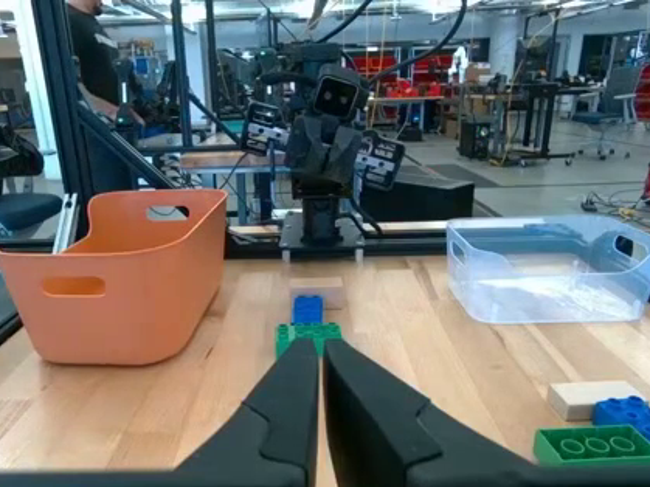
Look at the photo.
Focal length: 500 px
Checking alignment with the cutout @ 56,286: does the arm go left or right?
Left
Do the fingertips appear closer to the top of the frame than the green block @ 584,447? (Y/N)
Y
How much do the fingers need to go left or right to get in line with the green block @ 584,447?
Right by 18.3 cm
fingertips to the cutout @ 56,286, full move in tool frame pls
Left by 20.7 cm; down by 11.1 cm; forward by 31.8 cm
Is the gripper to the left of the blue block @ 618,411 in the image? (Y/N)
Y
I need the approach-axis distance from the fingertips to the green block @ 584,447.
Around 16.0 cm
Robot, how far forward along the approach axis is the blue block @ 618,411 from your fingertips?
Around 19.2 cm
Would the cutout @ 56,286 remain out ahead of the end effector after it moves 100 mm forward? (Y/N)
Y
